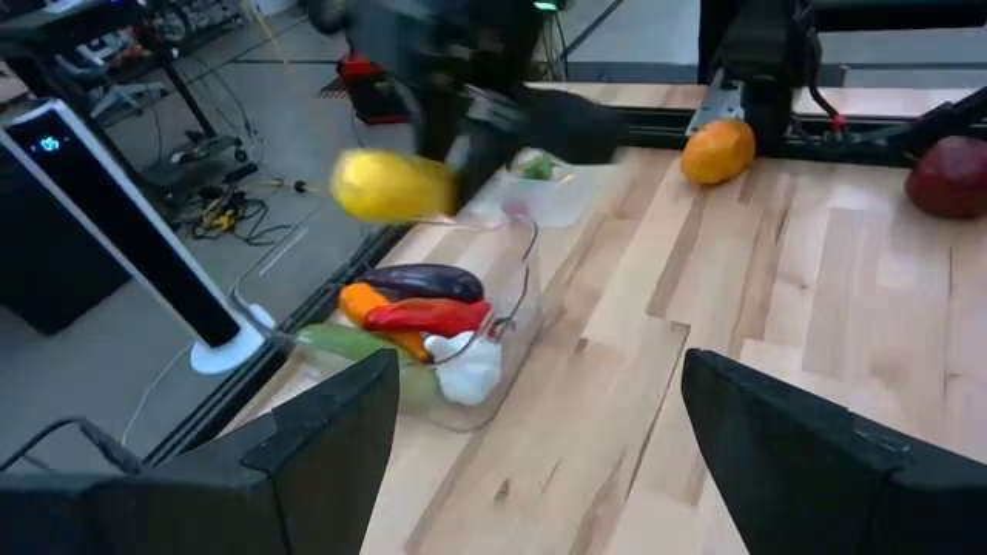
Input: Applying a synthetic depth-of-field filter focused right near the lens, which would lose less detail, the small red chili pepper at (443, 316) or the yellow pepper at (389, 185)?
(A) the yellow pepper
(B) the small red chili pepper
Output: A
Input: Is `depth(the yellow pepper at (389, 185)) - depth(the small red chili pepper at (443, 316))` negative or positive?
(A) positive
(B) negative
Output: B
